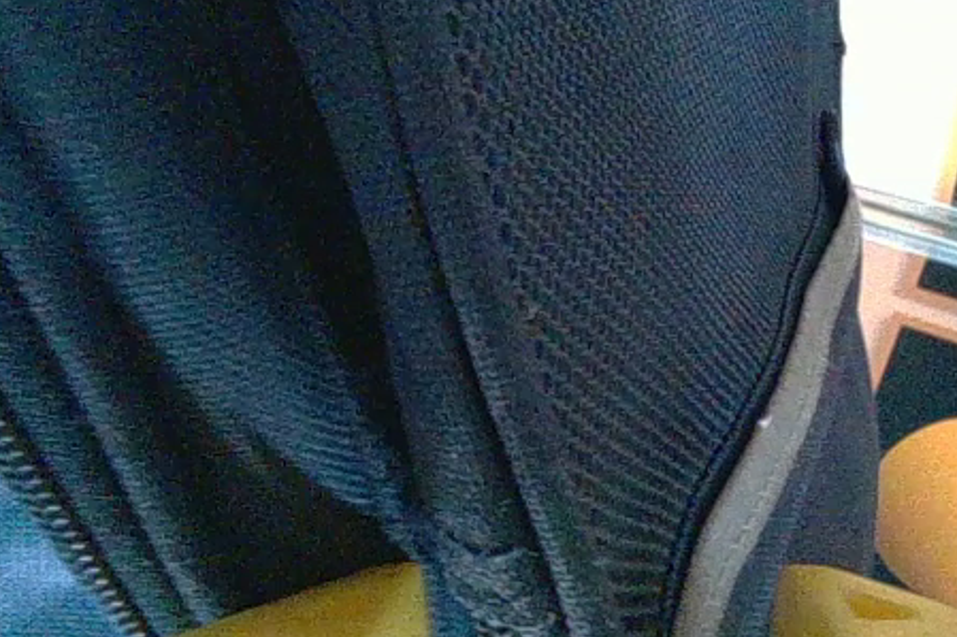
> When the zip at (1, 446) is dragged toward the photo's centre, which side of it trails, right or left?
left
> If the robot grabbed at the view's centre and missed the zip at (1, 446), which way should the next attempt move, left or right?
left
